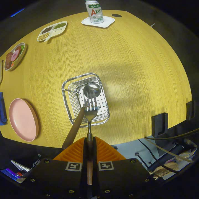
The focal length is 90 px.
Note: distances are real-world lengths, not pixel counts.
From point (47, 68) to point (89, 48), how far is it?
0.172 m

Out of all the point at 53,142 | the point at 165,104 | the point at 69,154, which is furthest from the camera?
the point at 53,142

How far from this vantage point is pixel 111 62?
25.1 centimetres

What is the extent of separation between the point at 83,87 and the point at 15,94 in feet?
1.179

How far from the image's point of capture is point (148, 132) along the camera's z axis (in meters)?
0.230

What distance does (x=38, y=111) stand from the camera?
0.886 feet

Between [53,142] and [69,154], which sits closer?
[69,154]

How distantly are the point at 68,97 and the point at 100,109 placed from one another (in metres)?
0.105

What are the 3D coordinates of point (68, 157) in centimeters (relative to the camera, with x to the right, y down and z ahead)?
(-3.3, 7.3, 7.6)

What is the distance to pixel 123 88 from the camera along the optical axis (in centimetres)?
24.4

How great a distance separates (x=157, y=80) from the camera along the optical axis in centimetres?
23.3

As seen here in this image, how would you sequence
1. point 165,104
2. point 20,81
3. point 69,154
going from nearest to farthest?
point 69,154 < point 165,104 < point 20,81

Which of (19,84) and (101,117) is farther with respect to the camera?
(19,84)

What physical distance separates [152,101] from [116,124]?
0.427 ft

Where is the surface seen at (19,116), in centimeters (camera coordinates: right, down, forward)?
(-34.8, 8.2, 27.5)

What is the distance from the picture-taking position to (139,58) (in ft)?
0.794

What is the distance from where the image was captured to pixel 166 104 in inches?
8.90

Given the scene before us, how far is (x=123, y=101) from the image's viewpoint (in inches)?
9.53

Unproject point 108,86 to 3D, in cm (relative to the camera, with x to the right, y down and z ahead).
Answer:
(2.6, -4.2, 24.8)

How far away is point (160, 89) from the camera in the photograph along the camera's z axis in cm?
23.1

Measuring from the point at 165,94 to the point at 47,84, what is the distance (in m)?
0.392

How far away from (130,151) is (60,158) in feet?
3.822

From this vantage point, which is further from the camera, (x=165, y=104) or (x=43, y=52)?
(x=43, y=52)
